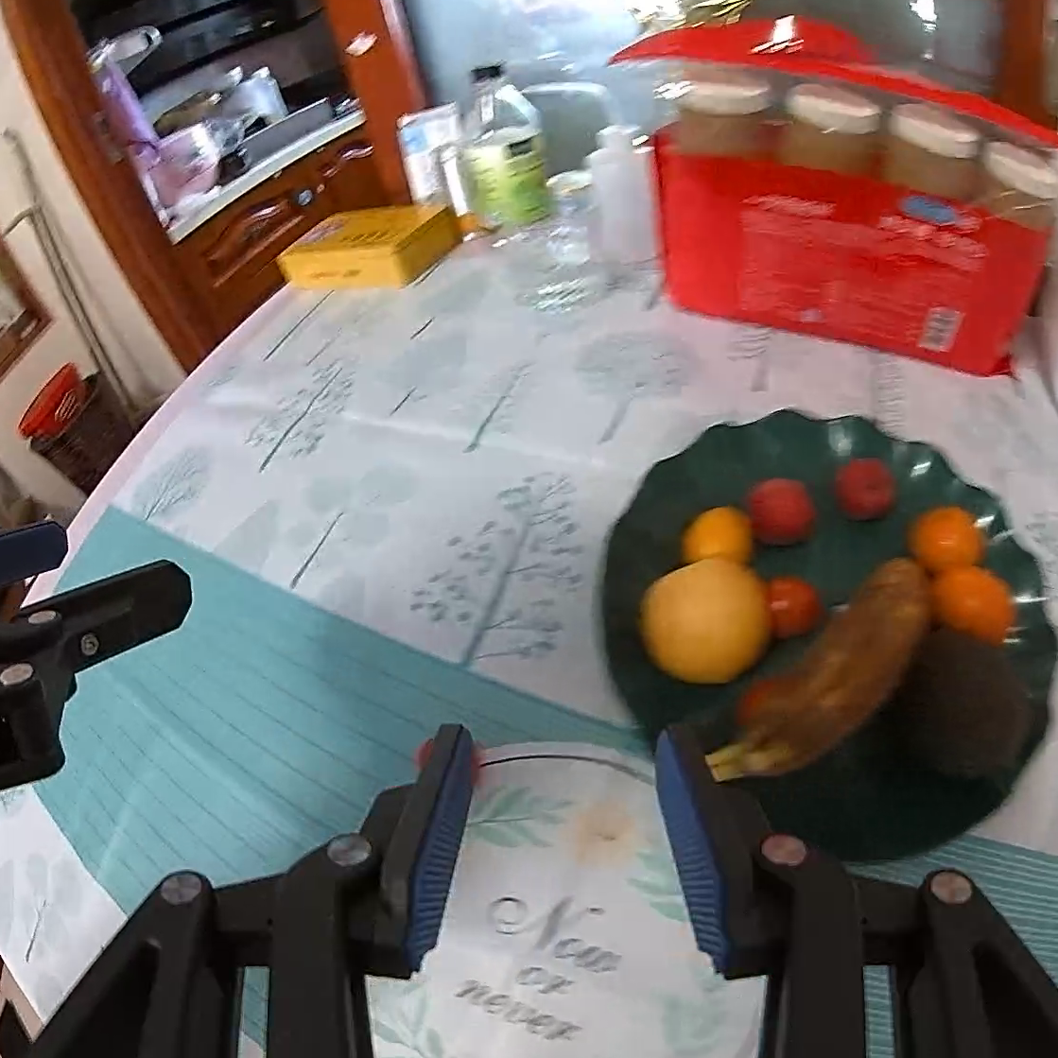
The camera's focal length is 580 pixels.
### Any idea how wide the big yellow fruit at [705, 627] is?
about 5.4 centimeters

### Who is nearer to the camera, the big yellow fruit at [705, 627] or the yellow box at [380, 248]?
the big yellow fruit

